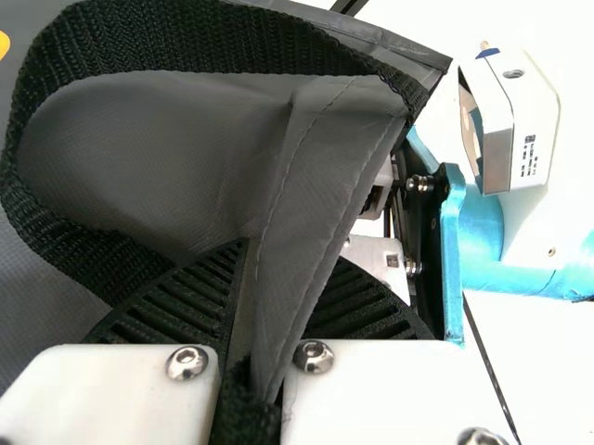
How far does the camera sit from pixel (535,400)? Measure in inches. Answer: around 22.7 in
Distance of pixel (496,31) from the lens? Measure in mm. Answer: around 546 mm
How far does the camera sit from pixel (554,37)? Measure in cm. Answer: around 61.6 cm
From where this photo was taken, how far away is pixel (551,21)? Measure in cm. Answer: around 57.5 cm
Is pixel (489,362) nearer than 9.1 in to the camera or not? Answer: no
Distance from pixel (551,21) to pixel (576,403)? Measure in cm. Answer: around 65.9 cm
